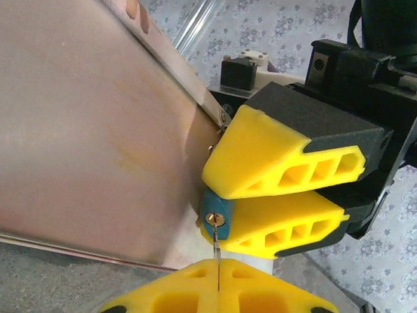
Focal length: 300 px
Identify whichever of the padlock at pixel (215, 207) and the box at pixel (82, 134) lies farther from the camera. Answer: The padlock
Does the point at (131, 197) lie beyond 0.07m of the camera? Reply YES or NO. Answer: YES
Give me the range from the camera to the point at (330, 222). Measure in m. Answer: 0.136m
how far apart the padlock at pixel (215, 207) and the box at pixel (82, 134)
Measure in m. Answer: 0.056m
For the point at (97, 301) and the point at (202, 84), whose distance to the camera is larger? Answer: The point at (97, 301)
